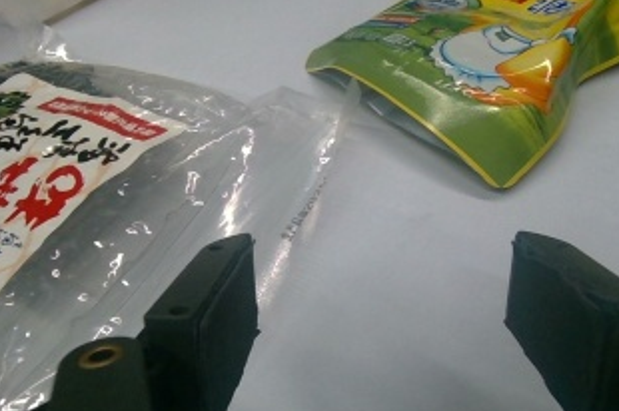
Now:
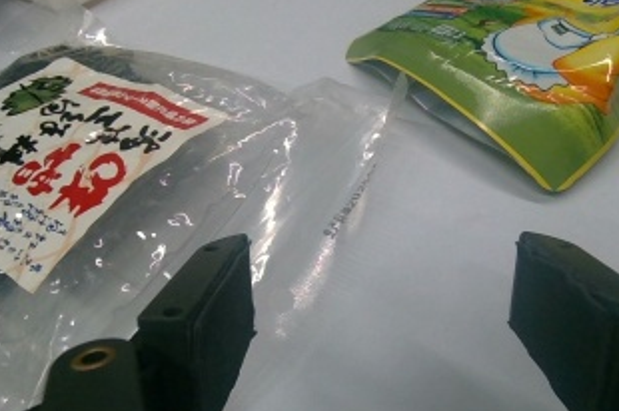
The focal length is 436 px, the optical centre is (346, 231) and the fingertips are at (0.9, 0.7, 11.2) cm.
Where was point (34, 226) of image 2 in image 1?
out of view
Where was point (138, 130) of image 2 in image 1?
[97, 142]
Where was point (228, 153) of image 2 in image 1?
[186, 162]
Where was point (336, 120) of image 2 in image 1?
[293, 127]
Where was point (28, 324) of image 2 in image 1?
out of view
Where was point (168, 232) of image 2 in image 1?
[126, 241]
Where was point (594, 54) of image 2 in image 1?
[532, 59]
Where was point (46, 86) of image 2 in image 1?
[3, 102]
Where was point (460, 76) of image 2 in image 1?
[410, 82]
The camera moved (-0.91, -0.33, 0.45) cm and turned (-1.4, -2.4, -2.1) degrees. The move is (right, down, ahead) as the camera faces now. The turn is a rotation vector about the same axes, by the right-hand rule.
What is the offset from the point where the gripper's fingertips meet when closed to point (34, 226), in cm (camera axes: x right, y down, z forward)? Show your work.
In image 1: out of view, so can't triangulate
Depth by eye ≈ 15.6 cm
Right of the camera = (x - centre x) · depth / focal length = (34 - 346) · 15.6 / 436 = -11.2 cm
Down from the camera = (y - centre y) · depth / focal length = (226 - 231) · 15.6 / 436 = -0.2 cm
Offset = (right, down, depth) - fingertips = (-11.2, -0.2, 15.6) - (0.9, 0.7, 11.2) = (-12.1, -0.9, 4.4) cm
Between the fingers? no
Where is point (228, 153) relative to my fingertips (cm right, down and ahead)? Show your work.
In image 1: (186, 162)
Lens distortion: small
With the camera's turn undone = (186, 162) rotated by (1.4, 2.4, 2.1) degrees = (209, 147)
Disparity in x = 209 - 228 = -19 px
Pixels from centre = 209 - 346 = -137 px
Depth = (focal length · move right - pixels from centre · move ahead) / disparity = (436 · (-0.91) - (-137) · 0.45) / (-19) = (-396.76 - (-61.65)) / (-19) = -335.11 / (-19) = 17.6 cm
Right of the camera = (x - centre x) · depth / focal length = (228 - 346) · 17.6 / 436 = -4.8 cm
Down from the camera = (y - centre y) · depth / focal length = (153 - 231) · 17.6 / 436 = -3.1 cm
Offset = (right, down, depth) - fingertips = (-4.8, -3.1, 17.6) - (0.9, 0.7, 11.2) = (-5.7, -3.8, 6.4) cm
Between the fingers? no
